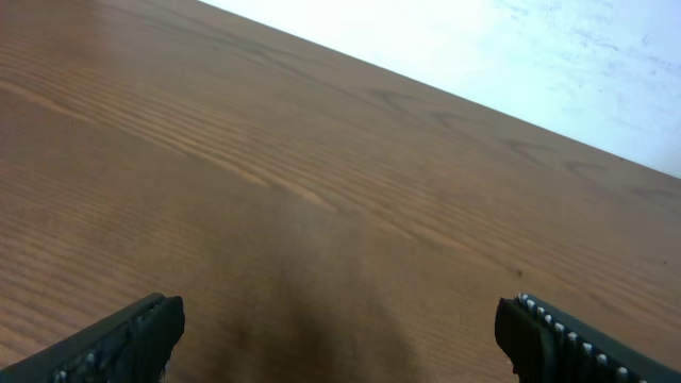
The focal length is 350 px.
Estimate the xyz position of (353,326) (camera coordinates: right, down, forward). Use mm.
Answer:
(7, 88, 227)

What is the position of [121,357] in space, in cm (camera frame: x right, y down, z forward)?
(-4.4, 3.3, 6.8)

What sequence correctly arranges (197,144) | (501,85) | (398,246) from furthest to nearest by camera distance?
(501,85), (197,144), (398,246)

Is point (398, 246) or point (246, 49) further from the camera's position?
point (246, 49)

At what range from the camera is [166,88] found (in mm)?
359

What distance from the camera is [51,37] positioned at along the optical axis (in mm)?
368

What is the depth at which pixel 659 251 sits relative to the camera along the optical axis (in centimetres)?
39.4

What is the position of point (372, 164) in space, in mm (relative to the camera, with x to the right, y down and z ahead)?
(31, -29, 362)

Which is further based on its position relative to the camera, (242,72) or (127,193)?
(242,72)

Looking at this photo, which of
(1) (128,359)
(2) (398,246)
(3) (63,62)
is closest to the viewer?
(1) (128,359)

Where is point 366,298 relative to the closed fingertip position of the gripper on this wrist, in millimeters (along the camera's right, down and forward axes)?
(18, 41, 149)

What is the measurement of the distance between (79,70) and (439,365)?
0.418 metres

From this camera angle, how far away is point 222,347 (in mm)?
196

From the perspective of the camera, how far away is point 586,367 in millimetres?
63

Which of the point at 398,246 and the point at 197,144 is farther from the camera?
the point at 197,144

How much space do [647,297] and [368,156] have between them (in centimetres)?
30.2

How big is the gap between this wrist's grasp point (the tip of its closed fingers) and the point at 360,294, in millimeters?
156

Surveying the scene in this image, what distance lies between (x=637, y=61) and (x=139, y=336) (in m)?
0.658

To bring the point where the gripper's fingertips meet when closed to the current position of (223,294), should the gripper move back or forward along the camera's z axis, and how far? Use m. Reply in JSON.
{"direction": "forward", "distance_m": 0.124}

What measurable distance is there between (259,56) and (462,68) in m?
0.310

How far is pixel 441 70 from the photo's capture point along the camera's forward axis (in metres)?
0.549

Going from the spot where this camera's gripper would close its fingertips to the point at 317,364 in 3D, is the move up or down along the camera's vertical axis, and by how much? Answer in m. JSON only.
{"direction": "down", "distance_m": 0.068}

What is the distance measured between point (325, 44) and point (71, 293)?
0.487 metres

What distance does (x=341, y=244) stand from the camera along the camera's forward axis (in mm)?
273

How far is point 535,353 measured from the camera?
0.251 ft

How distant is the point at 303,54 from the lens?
0.514 m

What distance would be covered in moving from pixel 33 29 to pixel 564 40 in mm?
664
